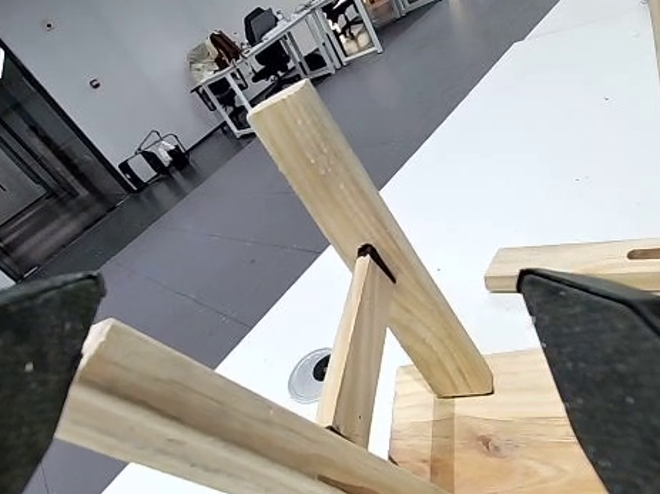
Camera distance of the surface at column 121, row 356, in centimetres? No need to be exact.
Approximately 10 centimetres
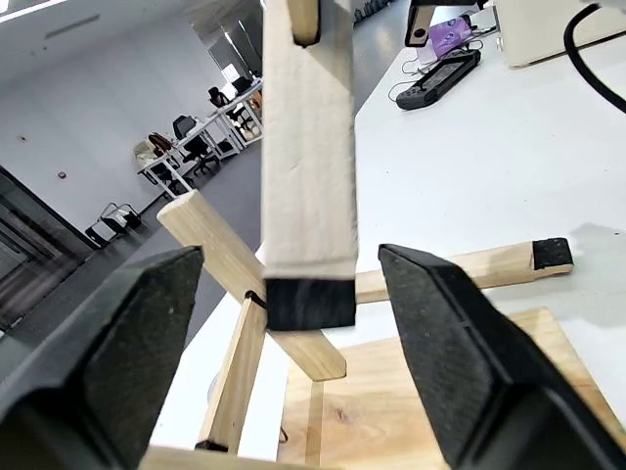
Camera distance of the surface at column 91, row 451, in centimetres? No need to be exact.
Approximately 5 centimetres
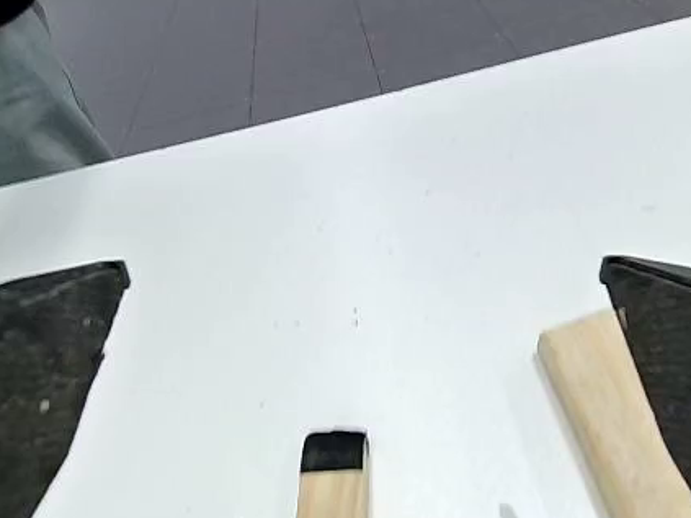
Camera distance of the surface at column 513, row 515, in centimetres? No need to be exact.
Approximately 17 centimetres
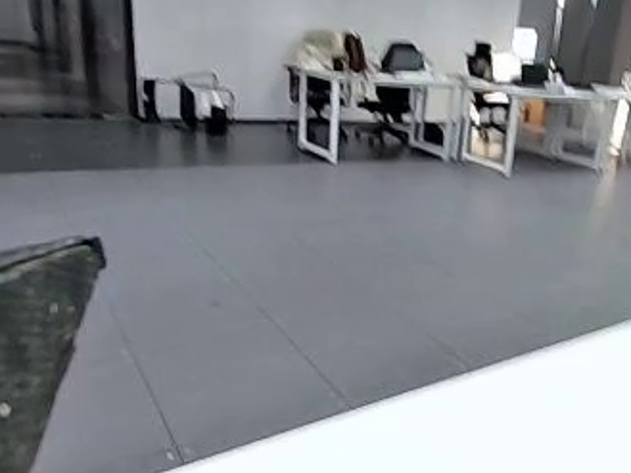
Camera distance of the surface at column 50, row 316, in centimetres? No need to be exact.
Approximately 9 centimetres
